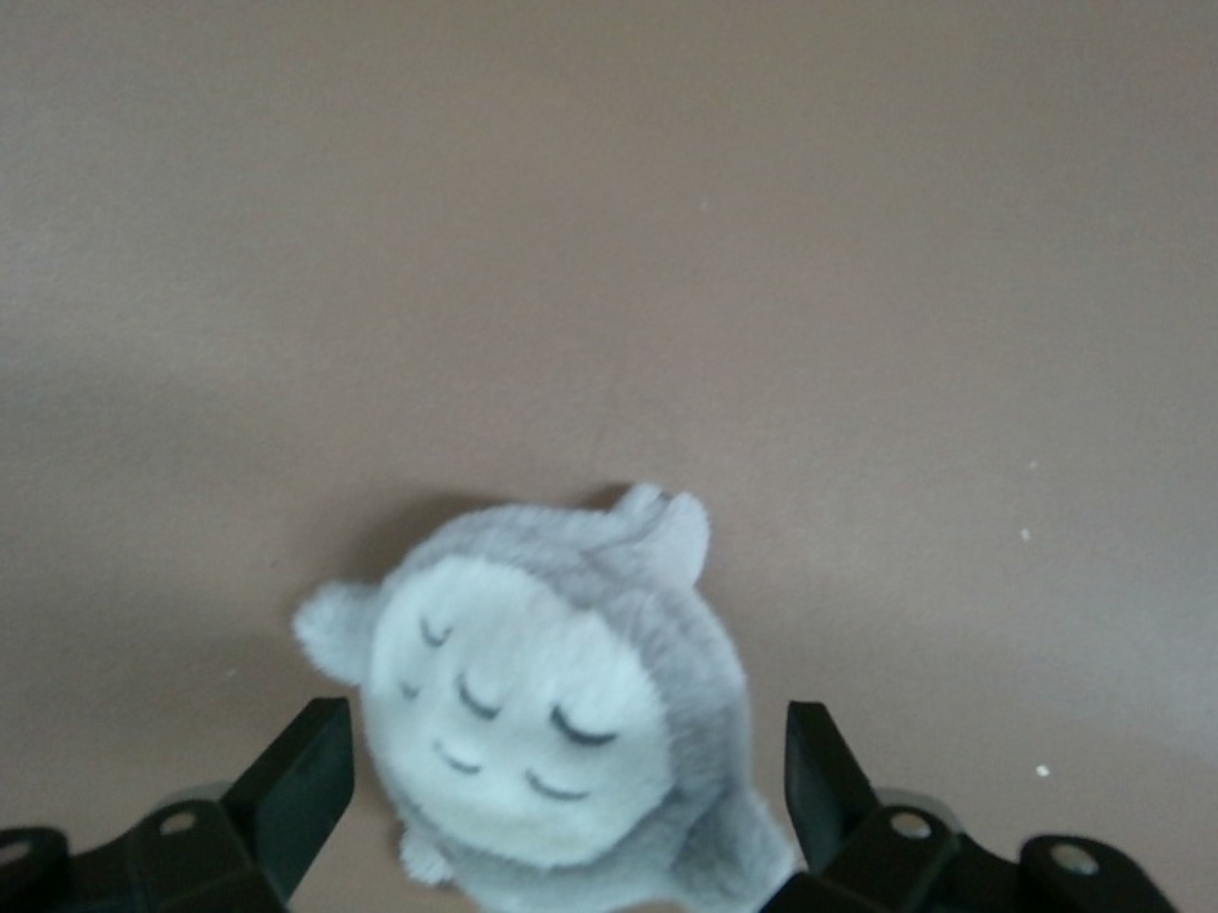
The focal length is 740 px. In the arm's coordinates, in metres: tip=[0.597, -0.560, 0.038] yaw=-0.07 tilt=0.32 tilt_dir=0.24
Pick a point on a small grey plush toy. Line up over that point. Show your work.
Small grey plush toy: at (550, 714)
Going straight down, the gripper lands at: (568, 743)
Offset right in the image ≈ -0.010 m
Offset up in the image ≈ 0.015 m
Image right, in the arm's axes = (cos(yaw), sin(yaw)) = (cos(-0.07), sin(-0.07)) = (0.998, -0.070)
Image up, in the arm's axes = (-sin(yaw), cos(yaw)) = (0.070, 0.998)
Move = offset right × image right + offset up × image up = -0.010 × (0.998, -0.070) + 0.015 × (0.070, 0.998) = (-0.009, 0.016) m
Goal = tip + move = (0.597, -0.560) + (-0.009, 0.016) = (0.588, -0.544) m
Distance to move = √((-0.009)² + 0.016²) = 0.018 m
Already lined up (within 0.02 m)? 0.018 < 0.02, so yes
